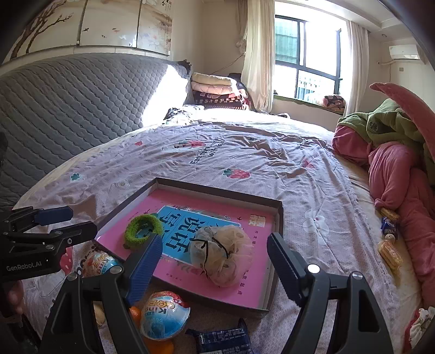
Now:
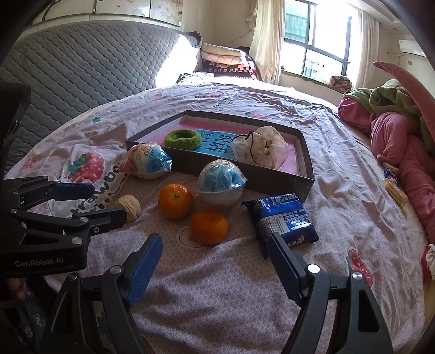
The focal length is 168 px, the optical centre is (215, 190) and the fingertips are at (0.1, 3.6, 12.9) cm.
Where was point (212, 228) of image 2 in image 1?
out of view
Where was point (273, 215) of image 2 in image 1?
[211, 351]
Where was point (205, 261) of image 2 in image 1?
out of view
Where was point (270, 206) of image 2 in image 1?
[210, 342]
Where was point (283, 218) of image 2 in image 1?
[222, 353]
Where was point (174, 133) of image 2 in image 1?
[135, 222]
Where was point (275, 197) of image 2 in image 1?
[217, 333]
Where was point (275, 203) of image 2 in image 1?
[217, 339]
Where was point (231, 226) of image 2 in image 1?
[177, 348]
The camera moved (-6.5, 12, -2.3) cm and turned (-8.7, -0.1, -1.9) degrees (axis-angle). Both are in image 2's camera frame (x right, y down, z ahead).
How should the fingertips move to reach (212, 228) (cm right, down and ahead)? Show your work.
In image 1: out of view, so can't triangulate
Estimated depth ≈ 15.4 cm
Right of the camera = (x − centre x) × depth ÷ focal length = (212 − 215) × 15.4 ÷ 168 = -0.3 cm
Down from the camera = (y − centre y) × depth ÷ focal length = (228 − 190) × 15.4 ÷ 168 = 3.5 cm
From the fingertips = (right, down, depth) − fingertips = (-0.3, 3.5, 15.4) − (0.1, 3.6, 12.9) = (-0.4, -0.1, 2.5) cm
Between the fingers? no
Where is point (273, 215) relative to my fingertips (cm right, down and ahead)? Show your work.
In image 1: (211, 351)
Lens distortion: too large to triangulate
Estimated depth ≈ 15.7 cm
Right of the camera ≈ 5.7 cm
Down from the camera ≈ 2.5 cm
From the fingertips = (right, down, depth) − fingertips = (5.7, 2.5, 15.7) − (0.1, 3.6, 12.9) = (5.6, -1.1, 2.8) cm
Between the fingers? no
